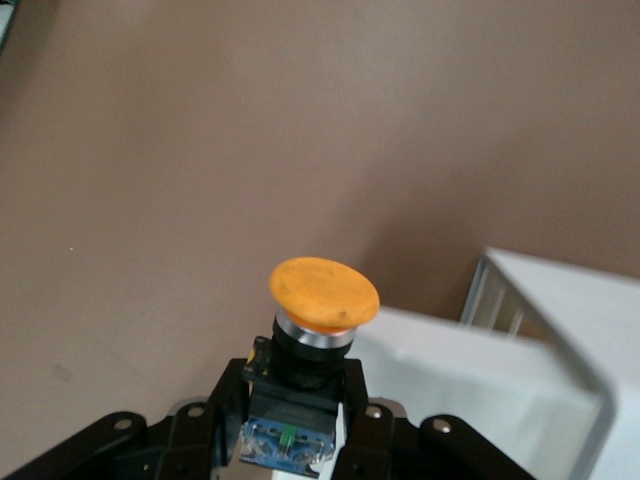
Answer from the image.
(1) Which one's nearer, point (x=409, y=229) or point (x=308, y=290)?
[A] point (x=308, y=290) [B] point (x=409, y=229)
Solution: A
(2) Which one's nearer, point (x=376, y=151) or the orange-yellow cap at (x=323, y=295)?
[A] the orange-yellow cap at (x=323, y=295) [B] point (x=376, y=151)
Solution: A
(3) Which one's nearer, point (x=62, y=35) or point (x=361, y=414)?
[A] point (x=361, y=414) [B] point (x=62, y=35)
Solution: A
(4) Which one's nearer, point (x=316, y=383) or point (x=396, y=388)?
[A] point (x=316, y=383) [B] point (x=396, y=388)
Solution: A
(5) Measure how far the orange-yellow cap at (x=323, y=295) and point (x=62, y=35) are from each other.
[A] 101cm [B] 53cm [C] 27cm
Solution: B
